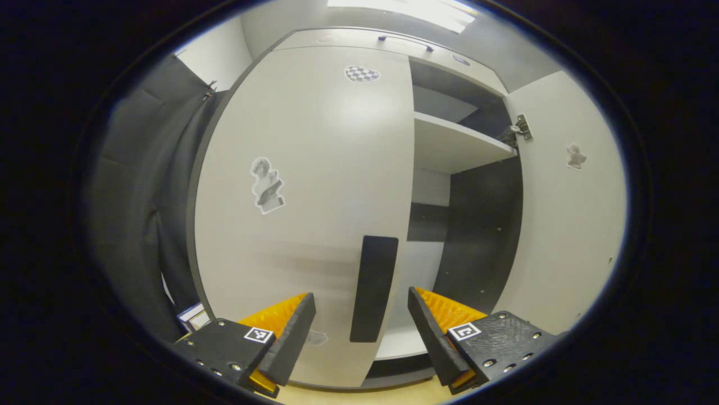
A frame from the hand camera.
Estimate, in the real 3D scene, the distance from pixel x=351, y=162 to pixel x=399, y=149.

57 millimeters

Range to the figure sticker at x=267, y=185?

166 millimeters

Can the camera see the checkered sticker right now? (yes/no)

yes

